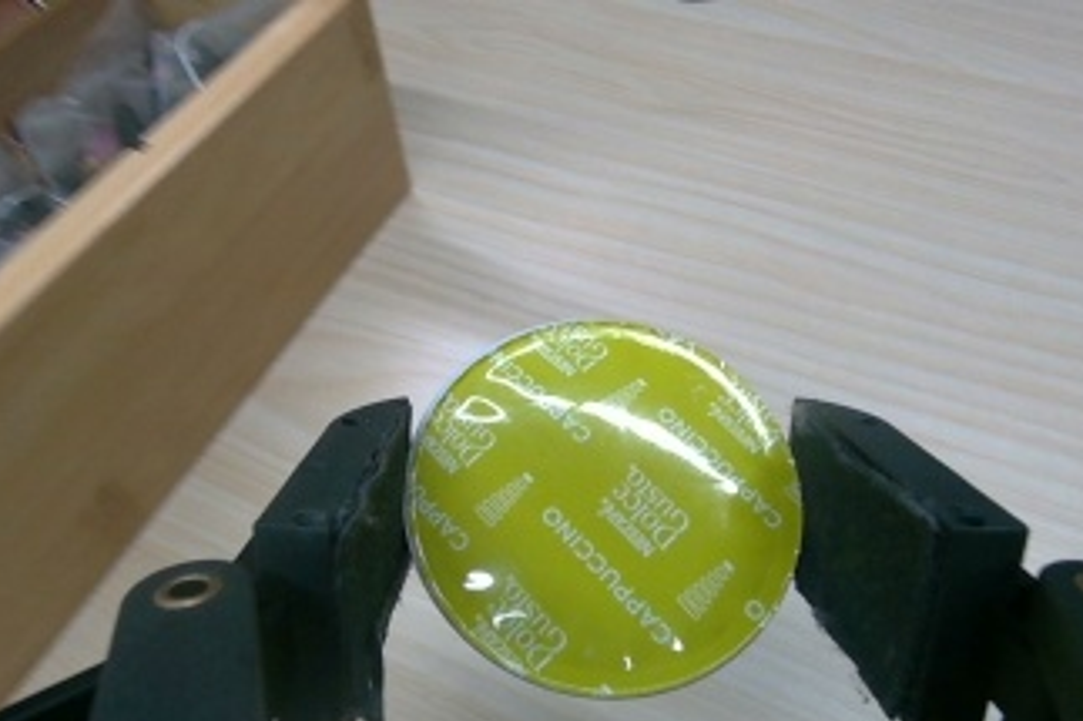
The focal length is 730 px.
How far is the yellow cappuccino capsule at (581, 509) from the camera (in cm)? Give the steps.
Physical size ≈ 4.5 cm
Endpoints: (407, 509), (799, 509)
Apparent size = 799 - 407 = 392 px
Distance = focal length * physical size / apparent size = 730 * 4.5 / 392 = 8.4 cm
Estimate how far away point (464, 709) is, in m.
0.167
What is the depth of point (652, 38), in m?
0.311
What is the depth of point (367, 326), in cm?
23.1
